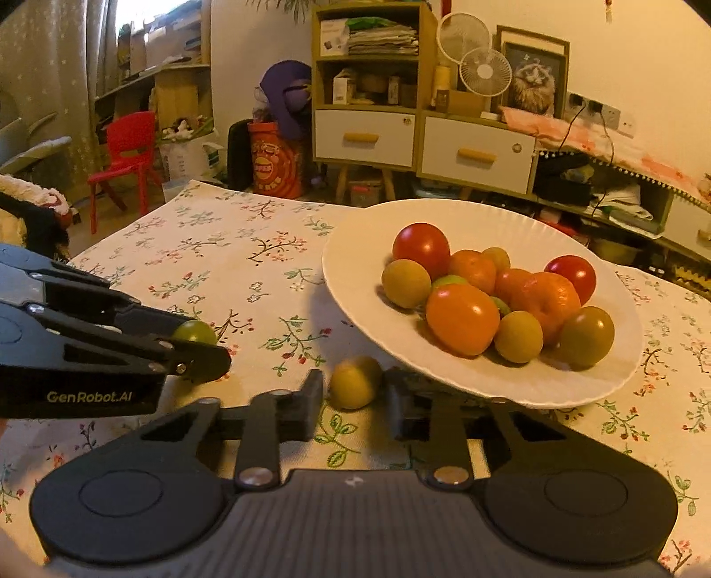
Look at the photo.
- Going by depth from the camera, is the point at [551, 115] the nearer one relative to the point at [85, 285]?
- No.
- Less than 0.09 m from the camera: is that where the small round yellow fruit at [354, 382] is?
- No.
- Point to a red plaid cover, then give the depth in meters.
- I can't find the red plaid cover in this picture.
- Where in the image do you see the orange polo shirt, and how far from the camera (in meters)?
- I can't find the orange polo shirt in this picture.
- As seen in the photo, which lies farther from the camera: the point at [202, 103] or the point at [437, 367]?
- The point at [202, 103].
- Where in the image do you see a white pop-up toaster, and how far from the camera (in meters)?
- This photo doesn't show any white pop-up toaster.
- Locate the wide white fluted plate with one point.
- [484, 213]
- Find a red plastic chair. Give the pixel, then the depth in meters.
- [126, 153], 1.221 m
